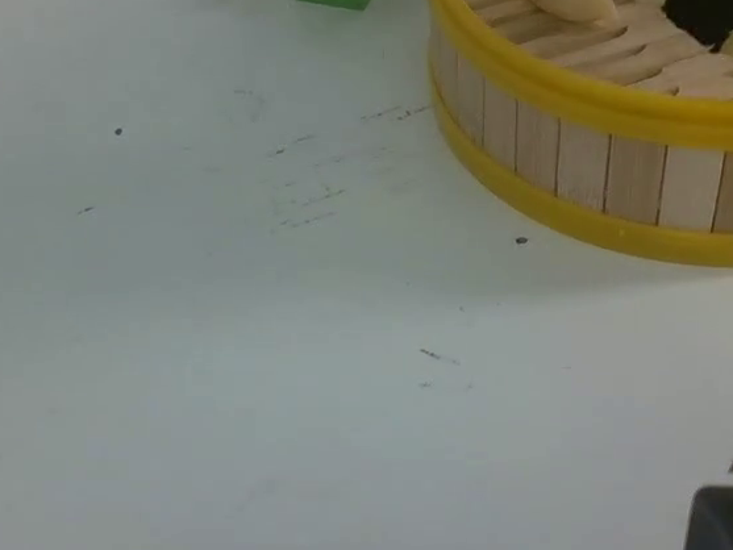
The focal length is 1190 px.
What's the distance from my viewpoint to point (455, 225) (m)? 0.443
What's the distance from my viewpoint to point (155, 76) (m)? 0.525
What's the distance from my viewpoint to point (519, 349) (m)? 0.399
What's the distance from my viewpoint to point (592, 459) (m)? 0.366
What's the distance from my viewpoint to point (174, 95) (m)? 0.515
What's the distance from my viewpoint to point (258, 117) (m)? 0.499
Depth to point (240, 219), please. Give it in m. 0.456
